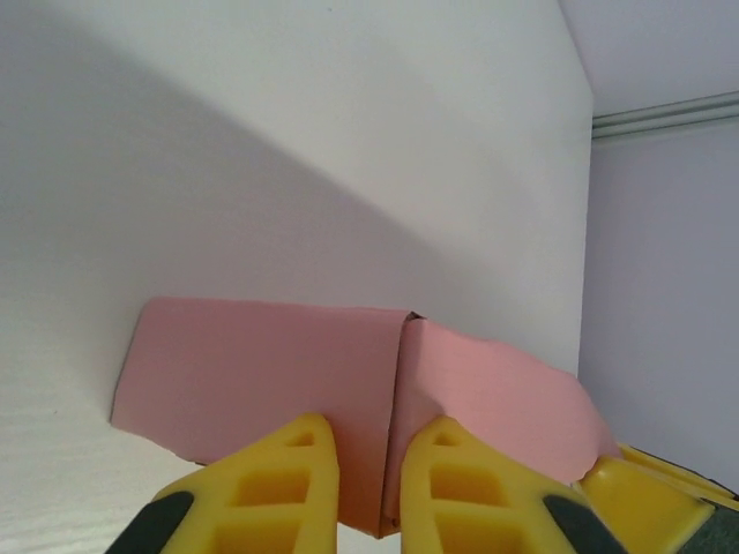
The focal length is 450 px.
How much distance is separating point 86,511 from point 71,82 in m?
0.124

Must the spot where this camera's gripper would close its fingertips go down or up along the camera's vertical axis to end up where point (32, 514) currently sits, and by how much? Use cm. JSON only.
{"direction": "down", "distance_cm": 3.0}

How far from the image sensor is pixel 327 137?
210 millimetres

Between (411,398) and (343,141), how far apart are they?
0.534ft

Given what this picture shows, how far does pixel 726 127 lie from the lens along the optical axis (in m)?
0.690

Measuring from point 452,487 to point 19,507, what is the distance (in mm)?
119

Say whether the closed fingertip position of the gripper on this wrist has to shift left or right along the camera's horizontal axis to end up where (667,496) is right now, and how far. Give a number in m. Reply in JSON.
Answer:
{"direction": "right", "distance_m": 0.109}

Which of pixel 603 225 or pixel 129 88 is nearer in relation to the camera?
pixel 129 88

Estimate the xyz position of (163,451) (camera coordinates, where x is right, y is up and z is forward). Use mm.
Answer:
(-68, -59, 151)

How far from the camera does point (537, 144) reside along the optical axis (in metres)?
0.463

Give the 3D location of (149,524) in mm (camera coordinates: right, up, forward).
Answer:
(-27, -31, 56)

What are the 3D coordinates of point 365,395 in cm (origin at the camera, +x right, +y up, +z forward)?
(0.0, -2.2, 8.5)

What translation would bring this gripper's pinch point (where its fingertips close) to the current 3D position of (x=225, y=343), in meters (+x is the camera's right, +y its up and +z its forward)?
(-0.037, 0.018, 0.020)

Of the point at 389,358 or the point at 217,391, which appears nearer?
the point at 389,358

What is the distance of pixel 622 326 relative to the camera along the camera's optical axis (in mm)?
710

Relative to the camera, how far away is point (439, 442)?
8.2cm

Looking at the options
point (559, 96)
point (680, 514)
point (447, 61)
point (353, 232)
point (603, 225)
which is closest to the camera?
point (680, 514)

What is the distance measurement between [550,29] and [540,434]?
487 millimetres

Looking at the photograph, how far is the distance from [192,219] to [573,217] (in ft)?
1.851

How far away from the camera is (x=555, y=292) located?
54.6cm

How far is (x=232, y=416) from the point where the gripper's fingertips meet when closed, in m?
0.036

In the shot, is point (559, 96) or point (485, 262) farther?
point (559, 96)

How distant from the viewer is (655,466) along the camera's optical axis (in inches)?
7.75

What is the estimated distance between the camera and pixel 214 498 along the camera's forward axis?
0.205ft

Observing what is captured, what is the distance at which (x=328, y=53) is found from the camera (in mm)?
208

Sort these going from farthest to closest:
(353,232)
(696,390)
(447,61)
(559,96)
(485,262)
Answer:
(696,390)
(559,96)
(485,262)
(447,61)
(353,232)

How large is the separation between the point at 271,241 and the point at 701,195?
75.8 centimetres
